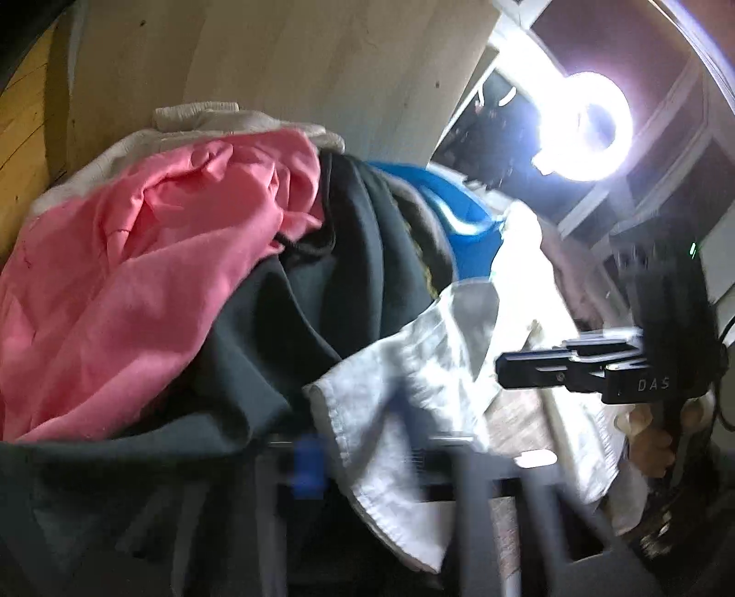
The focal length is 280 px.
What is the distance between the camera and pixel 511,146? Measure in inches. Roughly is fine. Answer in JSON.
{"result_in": 22}
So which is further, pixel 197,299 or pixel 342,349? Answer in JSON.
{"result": "pixel 342,349"}
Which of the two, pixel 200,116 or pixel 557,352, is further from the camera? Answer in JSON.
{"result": "pixel 200,116"}
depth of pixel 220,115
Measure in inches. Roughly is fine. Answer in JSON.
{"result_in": 8}
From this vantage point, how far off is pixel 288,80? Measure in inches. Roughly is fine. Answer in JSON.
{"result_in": 9}
